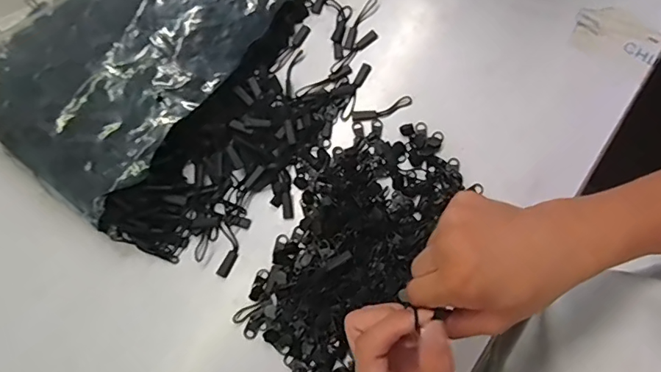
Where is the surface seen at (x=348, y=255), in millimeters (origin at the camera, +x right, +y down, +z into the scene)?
(18, 59, 418)

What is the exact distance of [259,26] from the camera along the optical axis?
1.423 ft

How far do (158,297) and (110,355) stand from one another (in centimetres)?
6.4

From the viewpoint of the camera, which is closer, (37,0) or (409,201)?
(409,201)

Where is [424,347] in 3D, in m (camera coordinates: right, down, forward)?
(0.056, 0.093, 0.278)

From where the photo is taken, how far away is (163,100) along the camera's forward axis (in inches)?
16.48

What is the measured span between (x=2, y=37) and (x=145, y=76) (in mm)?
189

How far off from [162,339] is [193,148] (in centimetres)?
18.3

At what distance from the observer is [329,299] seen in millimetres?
418

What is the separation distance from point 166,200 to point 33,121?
0.121 m

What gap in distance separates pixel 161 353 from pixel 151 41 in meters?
0.282

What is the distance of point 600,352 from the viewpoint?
0.322 m

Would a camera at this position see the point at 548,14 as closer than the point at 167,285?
Yes

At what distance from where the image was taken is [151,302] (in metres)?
0.499

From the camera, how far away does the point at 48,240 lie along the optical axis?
1.665 feet

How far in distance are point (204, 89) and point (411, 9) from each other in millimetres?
217

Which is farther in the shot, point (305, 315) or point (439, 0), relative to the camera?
point (439, 0)

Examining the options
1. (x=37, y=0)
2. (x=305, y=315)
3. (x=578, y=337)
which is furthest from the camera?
(x=37, y=0)

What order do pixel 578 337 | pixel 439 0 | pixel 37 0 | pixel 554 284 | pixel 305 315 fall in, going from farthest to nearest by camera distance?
1. pixel 37 0
2. pixel 439 0
3. pixel 305 315
4. pixel 578 337
5. pixel 554 284

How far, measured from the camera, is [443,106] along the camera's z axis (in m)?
0.448

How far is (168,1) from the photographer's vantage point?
0.418m

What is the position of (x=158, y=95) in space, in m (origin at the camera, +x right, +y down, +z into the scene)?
(-0.139, -0.076, 0.419)

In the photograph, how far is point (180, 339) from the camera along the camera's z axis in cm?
48.2
